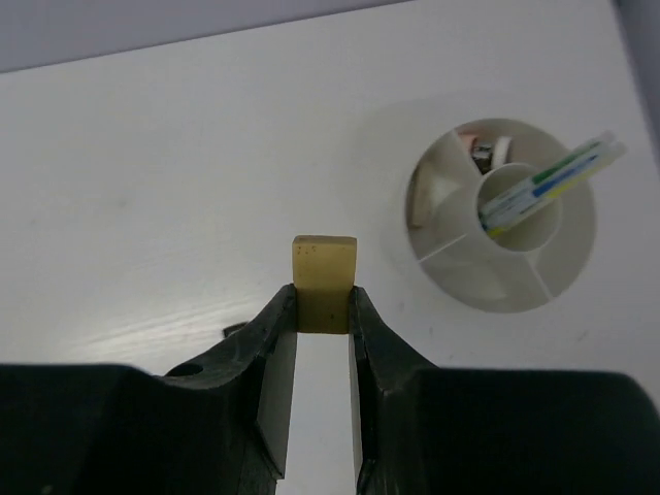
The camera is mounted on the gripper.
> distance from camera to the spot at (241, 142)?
39.2 cm, roughly.
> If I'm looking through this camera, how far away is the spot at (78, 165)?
It's 38.4 cm away.
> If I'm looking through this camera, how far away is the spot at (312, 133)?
I'd say 39.6 cm.
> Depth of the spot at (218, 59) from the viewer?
About 40.0 cm from the camera.
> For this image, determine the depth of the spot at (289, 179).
39.0 cm or so.
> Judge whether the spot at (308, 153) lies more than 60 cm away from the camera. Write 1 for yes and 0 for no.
0
